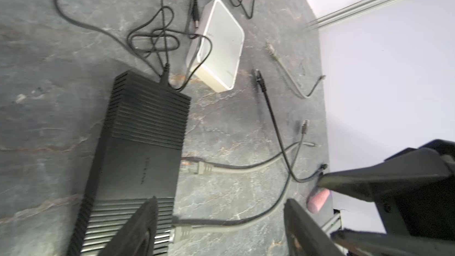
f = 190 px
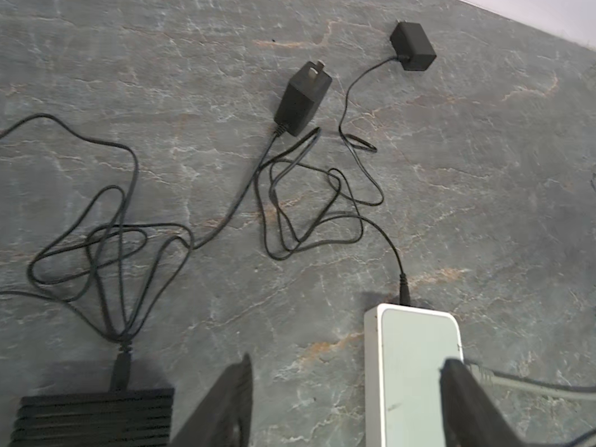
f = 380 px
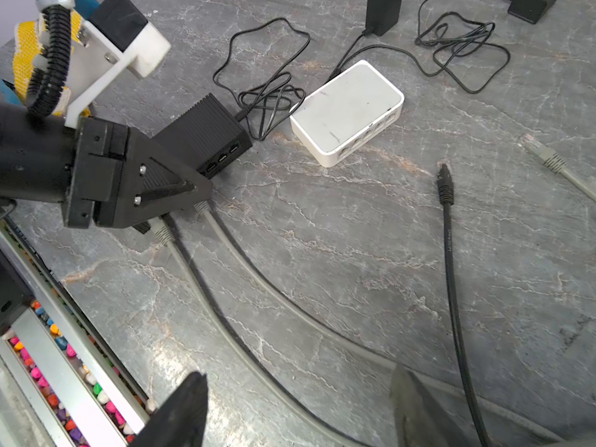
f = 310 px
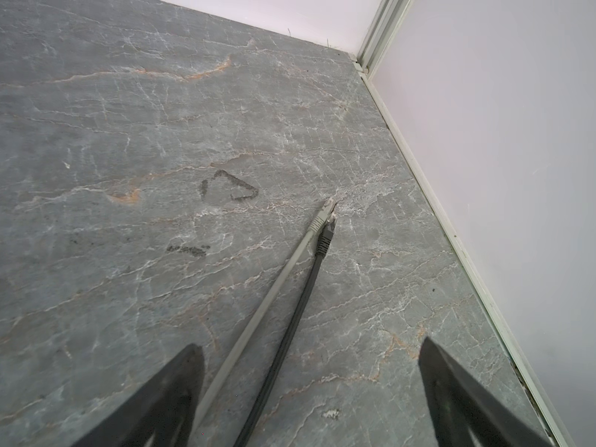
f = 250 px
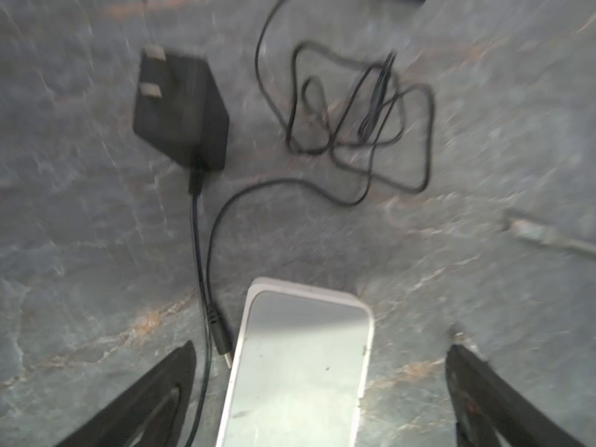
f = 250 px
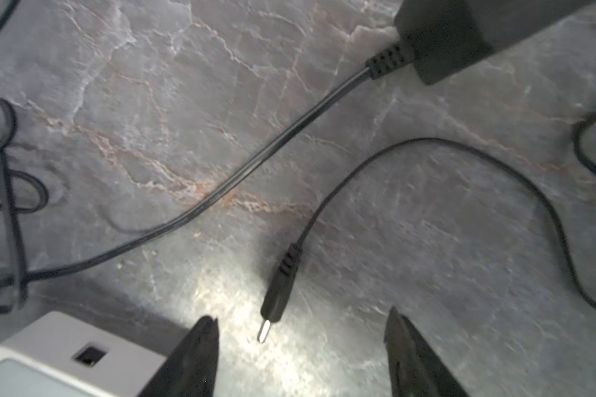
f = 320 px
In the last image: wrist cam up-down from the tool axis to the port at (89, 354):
3 centimeters down.
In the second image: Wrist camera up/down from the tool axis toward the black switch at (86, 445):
Down.
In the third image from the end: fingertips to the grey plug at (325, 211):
15 centimeters.
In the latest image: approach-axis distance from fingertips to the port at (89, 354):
1 centimeter.
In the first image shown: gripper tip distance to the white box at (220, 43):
20 centimeters.
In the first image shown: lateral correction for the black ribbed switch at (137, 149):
Left.
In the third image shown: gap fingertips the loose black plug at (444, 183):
24 centimeters.
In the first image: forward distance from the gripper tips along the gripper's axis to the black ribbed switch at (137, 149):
6 centimeters.
